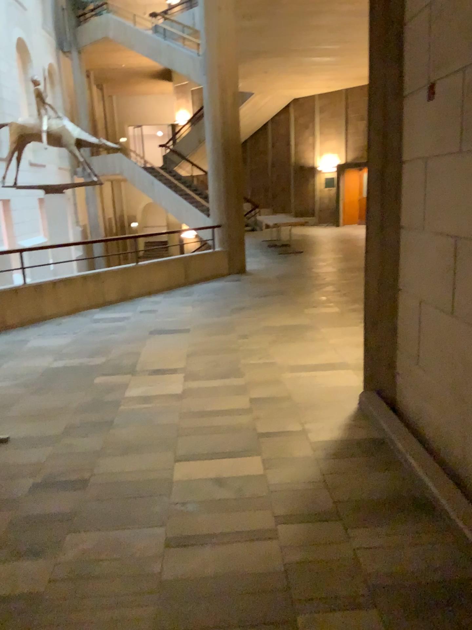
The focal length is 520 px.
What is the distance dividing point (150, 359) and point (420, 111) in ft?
10.0

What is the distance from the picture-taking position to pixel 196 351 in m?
4.95

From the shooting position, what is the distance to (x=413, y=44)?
9.61 ft

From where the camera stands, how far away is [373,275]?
3549 millimetres

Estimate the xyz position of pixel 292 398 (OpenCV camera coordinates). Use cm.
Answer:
(40, 62, 379)

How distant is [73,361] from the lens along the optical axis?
4820mm

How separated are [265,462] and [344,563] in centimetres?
87

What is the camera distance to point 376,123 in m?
3.25

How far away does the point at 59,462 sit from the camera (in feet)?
9.89

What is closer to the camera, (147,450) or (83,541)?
(83,541)

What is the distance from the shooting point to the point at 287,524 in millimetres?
2381

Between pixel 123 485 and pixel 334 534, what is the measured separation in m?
1.13

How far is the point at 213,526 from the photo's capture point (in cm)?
239

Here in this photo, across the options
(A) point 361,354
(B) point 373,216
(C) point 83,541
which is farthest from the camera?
(A) point 361,354

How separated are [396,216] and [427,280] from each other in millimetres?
589

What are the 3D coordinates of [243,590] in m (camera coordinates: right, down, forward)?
(0.02, 1.06, 2.00)

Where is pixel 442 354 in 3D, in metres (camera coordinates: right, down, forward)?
(1.09, 0.22, 2.76)

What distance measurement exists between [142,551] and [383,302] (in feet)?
7.17

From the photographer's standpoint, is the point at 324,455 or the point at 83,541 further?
the point at 324,455

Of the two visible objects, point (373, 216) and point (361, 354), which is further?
point (361, 354)

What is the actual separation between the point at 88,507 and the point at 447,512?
171 cm

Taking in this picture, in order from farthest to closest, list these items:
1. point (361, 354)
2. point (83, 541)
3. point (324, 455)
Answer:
point (361, 354) > point (324, 455) > point (83, 541)

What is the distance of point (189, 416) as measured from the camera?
357 cm
